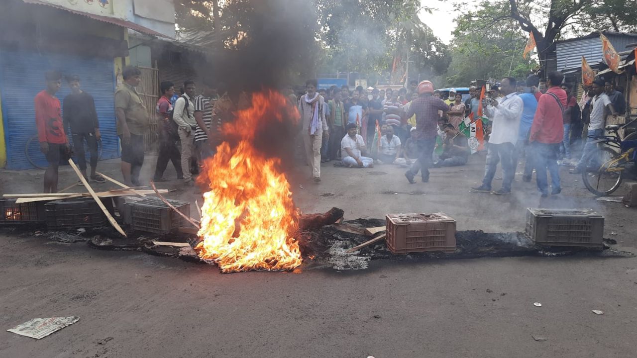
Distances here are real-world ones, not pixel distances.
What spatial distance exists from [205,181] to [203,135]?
106 centimetres

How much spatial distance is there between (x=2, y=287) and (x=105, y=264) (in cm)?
86

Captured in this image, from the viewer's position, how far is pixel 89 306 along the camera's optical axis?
11.6ft

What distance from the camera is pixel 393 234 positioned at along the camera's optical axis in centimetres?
468

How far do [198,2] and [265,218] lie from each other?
3.85 metres

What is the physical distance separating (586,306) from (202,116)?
697 cm

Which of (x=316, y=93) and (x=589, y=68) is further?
(x=589, y=68)

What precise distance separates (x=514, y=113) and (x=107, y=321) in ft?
22.2

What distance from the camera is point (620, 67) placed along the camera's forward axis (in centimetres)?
1175

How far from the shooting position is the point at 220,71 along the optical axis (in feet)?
21.4

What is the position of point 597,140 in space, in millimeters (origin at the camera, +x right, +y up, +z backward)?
(5679, 774, -9281)

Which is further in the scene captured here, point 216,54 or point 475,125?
point 475,125

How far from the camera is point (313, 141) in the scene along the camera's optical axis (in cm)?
955

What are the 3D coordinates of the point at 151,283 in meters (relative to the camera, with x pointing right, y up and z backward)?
(-1.48, -0.92, -4.05)

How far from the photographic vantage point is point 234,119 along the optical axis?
6668 mm

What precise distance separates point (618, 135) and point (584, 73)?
6.09m

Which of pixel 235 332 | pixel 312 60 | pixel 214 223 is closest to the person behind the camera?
pixel 235 332

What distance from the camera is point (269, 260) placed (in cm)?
450

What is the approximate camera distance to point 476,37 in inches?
1252

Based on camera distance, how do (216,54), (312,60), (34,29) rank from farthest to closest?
(34,29)
(312,60)
(216,54)

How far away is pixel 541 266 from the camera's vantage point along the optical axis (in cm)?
446

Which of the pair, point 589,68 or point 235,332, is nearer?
point 235,332

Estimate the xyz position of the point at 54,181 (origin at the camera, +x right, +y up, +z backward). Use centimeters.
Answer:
(-397, -3, -687)
